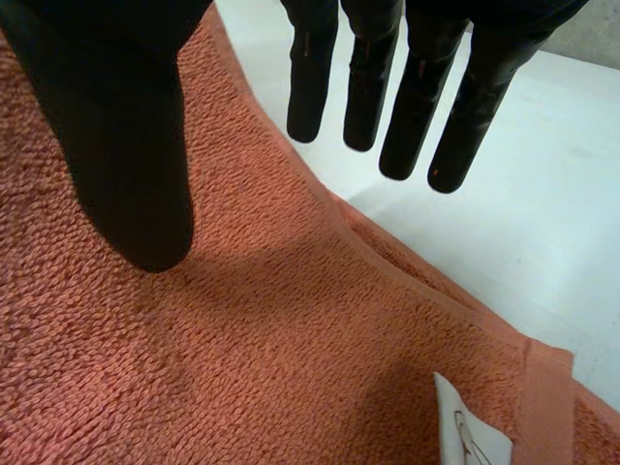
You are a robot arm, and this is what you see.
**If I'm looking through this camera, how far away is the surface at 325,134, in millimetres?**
It's 322 millimetres away.

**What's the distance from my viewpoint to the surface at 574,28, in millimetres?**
Its depth is about 555 millimetres.

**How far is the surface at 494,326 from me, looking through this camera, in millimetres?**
186 millimetres from the camera.

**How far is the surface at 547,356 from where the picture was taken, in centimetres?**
Its depth is about 17.6 centimetres.

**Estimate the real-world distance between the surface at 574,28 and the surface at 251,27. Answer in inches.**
Estimated: 18.9 inches.

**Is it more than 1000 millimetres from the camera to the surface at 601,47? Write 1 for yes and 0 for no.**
0

